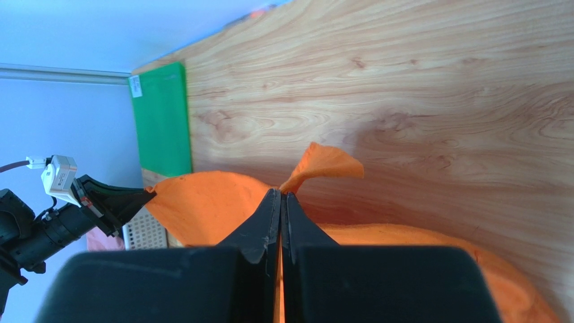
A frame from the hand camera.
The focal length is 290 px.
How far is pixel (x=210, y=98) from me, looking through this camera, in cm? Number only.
51.3

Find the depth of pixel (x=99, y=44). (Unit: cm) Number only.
53.7

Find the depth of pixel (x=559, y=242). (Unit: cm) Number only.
20.3

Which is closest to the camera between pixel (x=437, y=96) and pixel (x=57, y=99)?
pixel (x=437, y=96)

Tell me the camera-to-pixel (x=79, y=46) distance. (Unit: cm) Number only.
54.5

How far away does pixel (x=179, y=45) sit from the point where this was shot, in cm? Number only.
56.3

